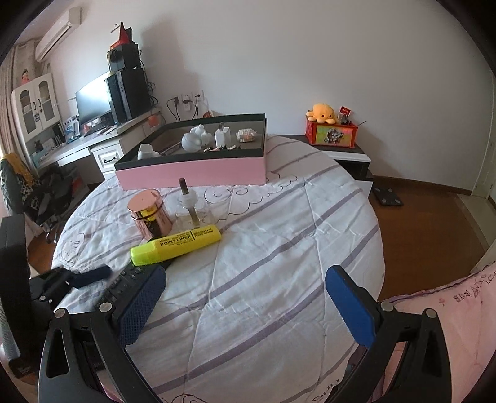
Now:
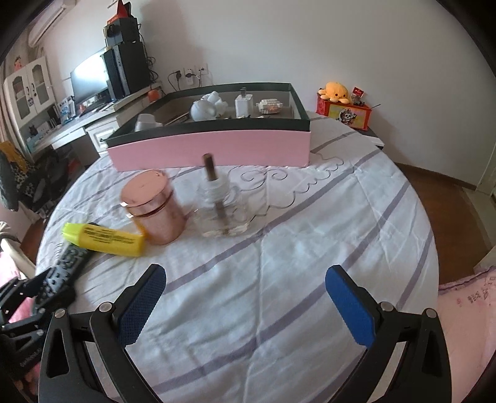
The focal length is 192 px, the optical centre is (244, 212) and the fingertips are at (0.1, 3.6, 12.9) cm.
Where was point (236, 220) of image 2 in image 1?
[205, 223]
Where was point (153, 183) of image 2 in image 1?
[149, 197]
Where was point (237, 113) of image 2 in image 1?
[217, 144]
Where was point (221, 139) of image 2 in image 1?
[200, 166]
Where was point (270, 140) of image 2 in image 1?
[234, 166]
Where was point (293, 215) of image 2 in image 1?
[245, 218]
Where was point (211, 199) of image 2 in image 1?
[186, 206]
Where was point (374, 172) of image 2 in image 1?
[324, 184]
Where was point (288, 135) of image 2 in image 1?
[247, 162]
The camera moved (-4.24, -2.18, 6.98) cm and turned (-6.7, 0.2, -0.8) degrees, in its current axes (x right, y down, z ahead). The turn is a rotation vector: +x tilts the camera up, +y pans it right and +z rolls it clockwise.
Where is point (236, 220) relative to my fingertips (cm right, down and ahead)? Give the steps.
In image 1: (205, 223)
Lens distortion: small
With the camera's turn undone = (205, 223) rotated by (6.7, -0.2, 0.8) degrees = (204, 200)
Disparity in x = 204 - 236 = -32 px
Pixels from centre = 204 - 244 = -40 px
Depth = (focal length × move right - pixels from centre × move ahead) / disparity = (192 × (-4.24) - (-40) × 6.98) / (-32) = (-814.08 - (-279.2)) / (-32) = -534.88 / (-32) = 16.7 cm
Right of the camera = (x - centre x) × depth / focal length = (236 - 244) × 16.7 / 192 = -0.7 cm
Down from the camera = (y - centre y) × depth / focal length = (220 - 212) × 16.7 / 192 = 0.7 cm
From the fingertips = (right, down, depth) - fingertips = (-0.7, 0.7, 16.7) - (0.1, 3.6, 12.9) = (-0.8, -2.9, 3.8) cm
Between the fingers? no
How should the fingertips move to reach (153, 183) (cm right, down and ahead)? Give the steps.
In image 1: (149, 197)
Lens distortion: small
With the camera's turn undone = (149, 197) rotated by (6.7, -0.2, 0.8) degrees = (147, 173)
Disparity in y = 173 - 183 = -10 px
Pixels from centre = 173 - 212 = -39 px
Depth = (focal length × move down - pixels from centre × move ahead) / disparity = (192 × (-2.18) - (-39) × 6.98) / (-10) = (-418.56 - (-272.22)) / (-10) = -146.34 / (-10) = 14.6 cm
Right of the camera ≈ -7.5 cm
Down from the camera ≈ -2.4 cm
From the fingertips = (right, down, depth) - fingertips = (-7.5, -2.4, 14.6) - (0.1, 3.6, 12.9) = (-7.6, -6.0, 1.7) cm
Between the fingers? no
